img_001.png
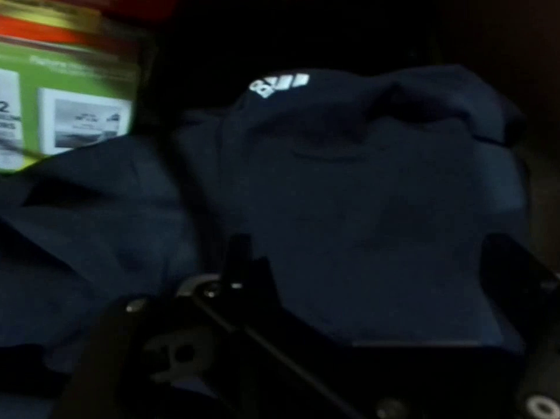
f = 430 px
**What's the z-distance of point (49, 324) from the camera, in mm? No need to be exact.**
187 millimeters

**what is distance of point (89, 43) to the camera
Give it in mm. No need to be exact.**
193 millimeters

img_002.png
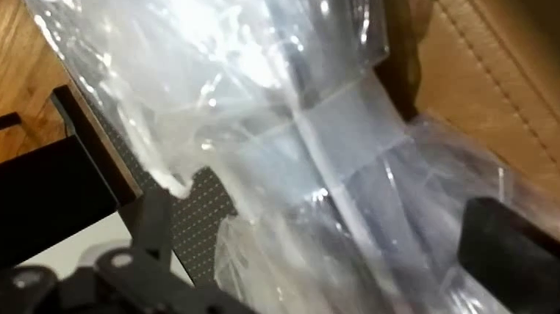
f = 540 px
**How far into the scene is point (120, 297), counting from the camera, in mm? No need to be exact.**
102 millimeters

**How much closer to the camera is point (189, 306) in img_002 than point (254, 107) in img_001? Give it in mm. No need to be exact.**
83 millimeters

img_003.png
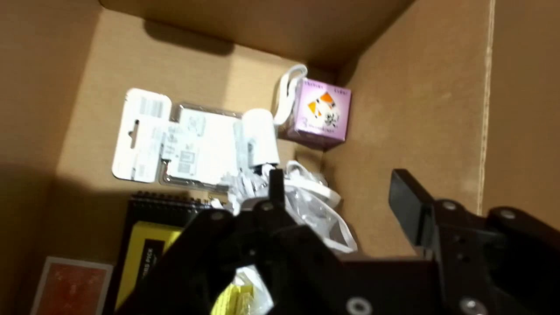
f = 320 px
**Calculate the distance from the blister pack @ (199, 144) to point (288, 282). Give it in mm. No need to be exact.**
307 millimeters

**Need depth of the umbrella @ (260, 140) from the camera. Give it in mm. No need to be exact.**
322 millimeters

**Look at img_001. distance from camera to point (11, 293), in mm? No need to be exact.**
185 millimeters

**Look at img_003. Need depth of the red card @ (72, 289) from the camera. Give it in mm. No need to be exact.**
340 millimeters

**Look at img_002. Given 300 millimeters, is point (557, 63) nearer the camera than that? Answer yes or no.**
yes

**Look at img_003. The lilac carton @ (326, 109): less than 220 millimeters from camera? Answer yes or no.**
no

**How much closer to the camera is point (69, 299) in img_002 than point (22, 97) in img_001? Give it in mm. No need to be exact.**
92 millimeters

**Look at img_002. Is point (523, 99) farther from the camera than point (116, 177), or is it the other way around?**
point (116, 177)

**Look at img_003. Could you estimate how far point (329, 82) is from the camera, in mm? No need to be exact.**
431 millimeters

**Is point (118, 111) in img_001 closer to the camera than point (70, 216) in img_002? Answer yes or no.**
yes

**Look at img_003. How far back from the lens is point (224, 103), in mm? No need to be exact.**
401 millimeters

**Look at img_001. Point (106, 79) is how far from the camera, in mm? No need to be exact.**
198 millimeters

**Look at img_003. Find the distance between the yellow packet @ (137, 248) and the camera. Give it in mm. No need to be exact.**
343 millimeters

